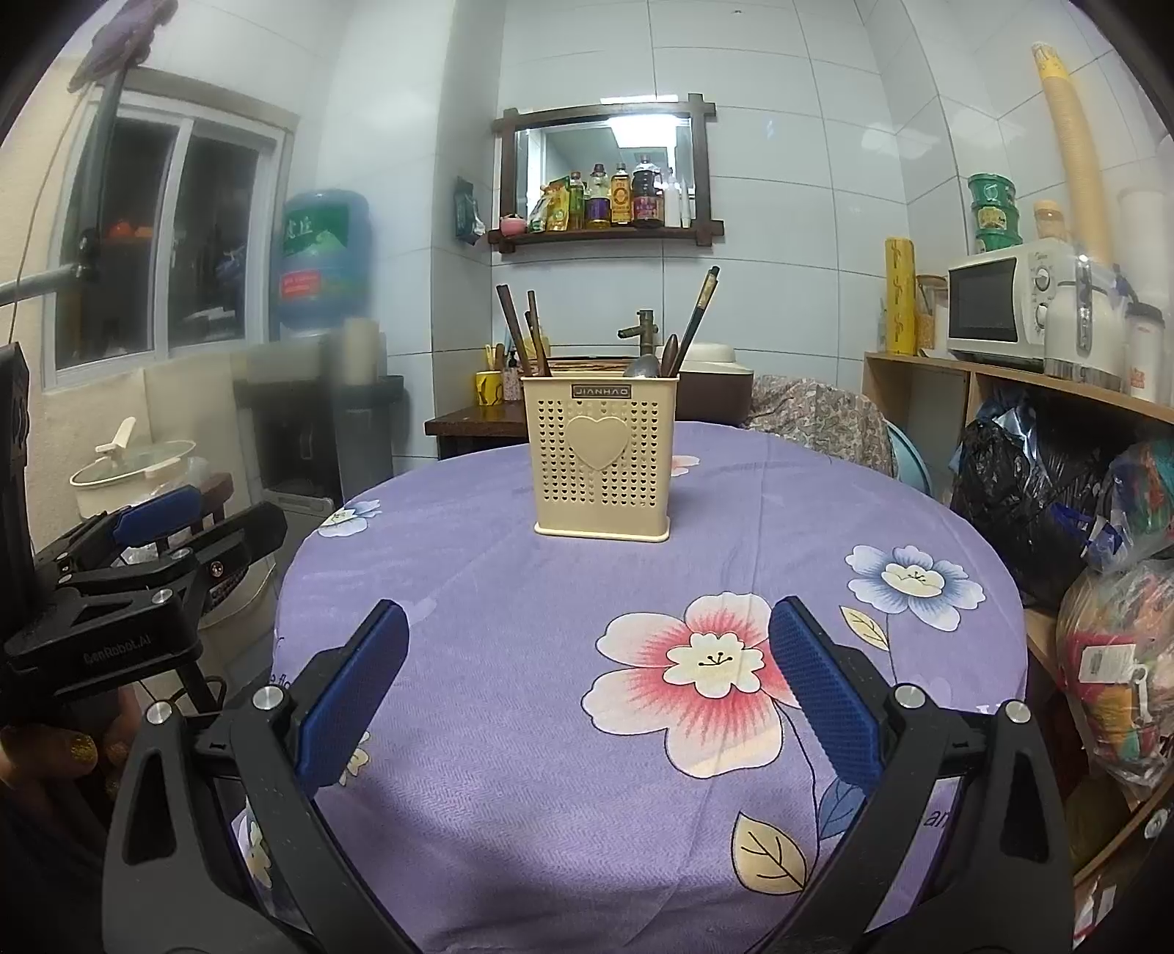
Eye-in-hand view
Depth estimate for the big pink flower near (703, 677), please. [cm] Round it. I'd estimate 24 centimetres.
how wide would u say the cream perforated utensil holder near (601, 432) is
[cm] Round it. Somewhere near 13 centimetres.
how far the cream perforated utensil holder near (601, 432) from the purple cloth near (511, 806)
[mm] Roughly 307 millimetres.
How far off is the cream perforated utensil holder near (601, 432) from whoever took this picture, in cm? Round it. Approximately 40 centimetres.
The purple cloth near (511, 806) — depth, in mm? I'd say 158 millimetres.
